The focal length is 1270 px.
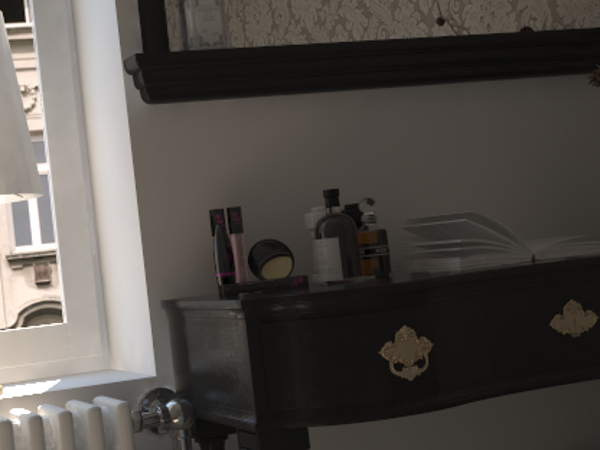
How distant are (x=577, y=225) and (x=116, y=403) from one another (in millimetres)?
1042

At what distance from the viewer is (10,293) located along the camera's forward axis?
2325 mm

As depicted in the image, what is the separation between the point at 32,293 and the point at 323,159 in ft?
1.95

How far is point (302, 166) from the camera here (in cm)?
232

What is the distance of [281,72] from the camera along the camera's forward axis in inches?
88.9

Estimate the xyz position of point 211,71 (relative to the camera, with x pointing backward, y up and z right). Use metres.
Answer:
(-2.20, 0.27, -0.15)

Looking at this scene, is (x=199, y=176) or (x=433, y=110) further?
(x=433, y=110)

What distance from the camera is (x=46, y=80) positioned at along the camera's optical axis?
237cm

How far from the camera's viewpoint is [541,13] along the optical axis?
2.55 meters

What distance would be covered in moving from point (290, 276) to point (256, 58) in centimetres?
39

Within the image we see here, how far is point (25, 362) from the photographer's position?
2.32 meters

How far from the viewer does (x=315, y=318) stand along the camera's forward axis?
6.13 ft

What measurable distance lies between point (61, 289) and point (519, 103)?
37.4 inches

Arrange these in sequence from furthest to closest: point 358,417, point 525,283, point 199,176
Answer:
1. point 199,176
2. point 525,283
3. point 358,417

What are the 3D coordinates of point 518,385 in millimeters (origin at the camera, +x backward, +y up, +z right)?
(-2024, -247, 332)

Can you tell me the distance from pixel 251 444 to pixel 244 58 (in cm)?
69

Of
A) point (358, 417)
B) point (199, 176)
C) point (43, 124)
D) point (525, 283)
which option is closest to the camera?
point (358, 417)

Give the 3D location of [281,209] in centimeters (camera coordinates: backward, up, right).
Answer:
(-229, 3, -3)

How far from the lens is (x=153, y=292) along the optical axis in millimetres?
2179

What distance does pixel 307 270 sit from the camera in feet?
7.58

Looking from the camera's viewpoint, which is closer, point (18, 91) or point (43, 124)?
point (18, 91)

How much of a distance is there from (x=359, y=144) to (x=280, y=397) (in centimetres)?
64
